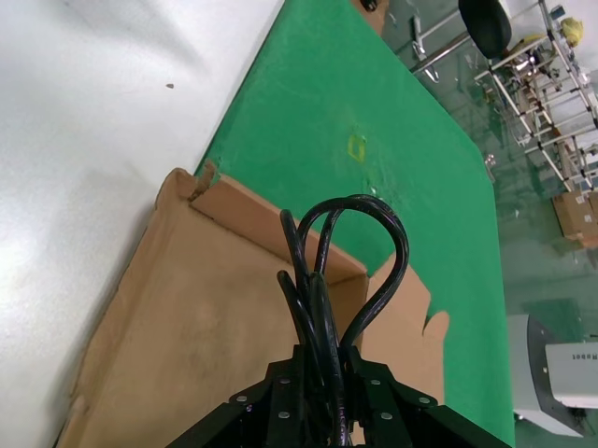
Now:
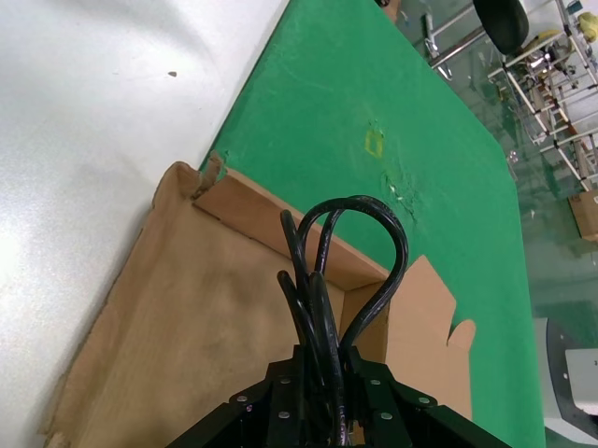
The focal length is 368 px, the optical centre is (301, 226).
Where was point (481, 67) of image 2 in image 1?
[468, 69]
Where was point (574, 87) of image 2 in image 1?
[557, 89]
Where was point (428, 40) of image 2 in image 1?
[416, 43]
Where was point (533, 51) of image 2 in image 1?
[519, 54]
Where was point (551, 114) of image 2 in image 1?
[536, 116]
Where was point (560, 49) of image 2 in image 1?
[544, 52]
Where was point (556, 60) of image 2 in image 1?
[540, 63]
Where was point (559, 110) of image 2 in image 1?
[543, 112]
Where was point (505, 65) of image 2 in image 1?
[492, 68]
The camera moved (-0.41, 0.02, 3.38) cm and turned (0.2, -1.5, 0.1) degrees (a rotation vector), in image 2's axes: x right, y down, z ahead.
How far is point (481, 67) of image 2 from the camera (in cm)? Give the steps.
In image 1: (468, 69)
Lens distortion: small
Corrected for the turn = (468, 69) rotated by (-0.2, 1.5, -0.1) degrees = (479, 68)
Disparity in x = 479 - 481 = -2 px, too small to triangulate
Depth ≈ 379.5 cm
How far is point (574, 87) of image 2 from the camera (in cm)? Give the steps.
In image 1: (557, 89)
Lens distortion: small
Corrected for the turn = (557, 89) rotated by (-0.2, 1.5, -0.1) degrees = (571, 87)
Disparity in x = 571 - 574 = -3 px, too small to triangulate
Depth ≈ 381.1 cm
